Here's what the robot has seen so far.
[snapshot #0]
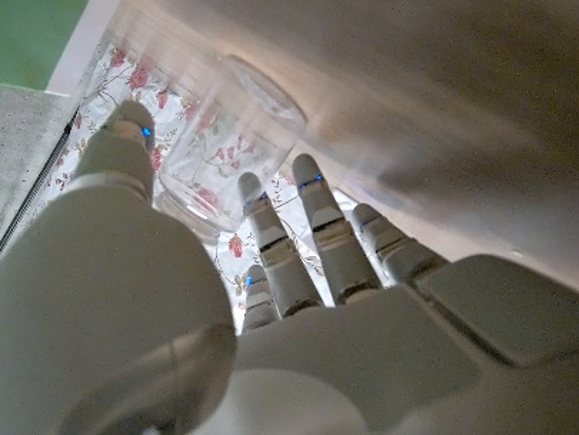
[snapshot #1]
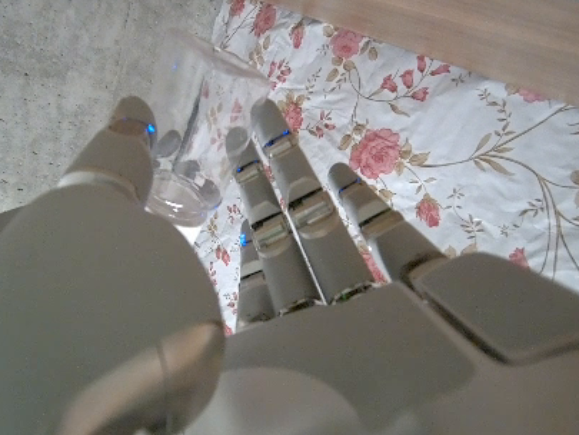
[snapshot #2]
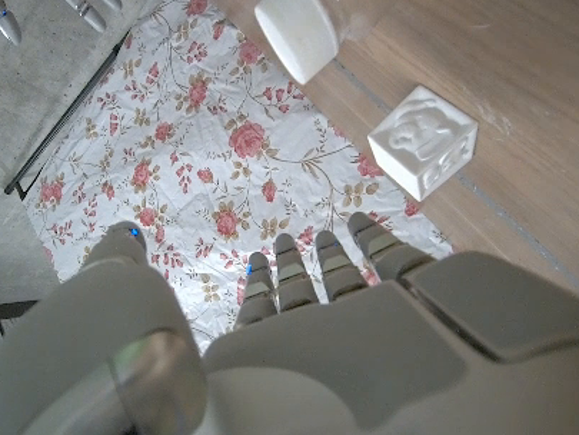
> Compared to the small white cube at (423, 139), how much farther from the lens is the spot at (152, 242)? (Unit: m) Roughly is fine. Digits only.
0.50
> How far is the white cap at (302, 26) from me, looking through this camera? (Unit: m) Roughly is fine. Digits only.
0.13
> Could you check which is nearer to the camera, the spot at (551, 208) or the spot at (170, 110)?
spot at (551, 208)
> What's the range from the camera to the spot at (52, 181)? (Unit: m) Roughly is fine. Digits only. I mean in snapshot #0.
0.84
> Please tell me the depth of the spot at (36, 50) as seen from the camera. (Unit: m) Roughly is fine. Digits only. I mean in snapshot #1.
0.58
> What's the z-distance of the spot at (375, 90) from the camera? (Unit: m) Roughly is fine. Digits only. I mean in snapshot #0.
0.08
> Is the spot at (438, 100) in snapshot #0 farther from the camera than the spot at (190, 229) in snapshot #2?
no
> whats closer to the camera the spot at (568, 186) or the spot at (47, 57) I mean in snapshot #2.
spot at (568, 186)
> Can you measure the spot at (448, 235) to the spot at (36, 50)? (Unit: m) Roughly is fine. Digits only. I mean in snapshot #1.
0.82
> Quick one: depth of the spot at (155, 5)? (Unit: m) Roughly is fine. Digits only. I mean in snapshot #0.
0.14
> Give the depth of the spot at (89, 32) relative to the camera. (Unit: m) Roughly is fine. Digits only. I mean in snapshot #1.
0.64
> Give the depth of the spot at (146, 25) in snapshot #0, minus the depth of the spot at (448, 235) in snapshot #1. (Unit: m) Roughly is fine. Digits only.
-0.32
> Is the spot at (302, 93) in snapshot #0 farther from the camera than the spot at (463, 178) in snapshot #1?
no
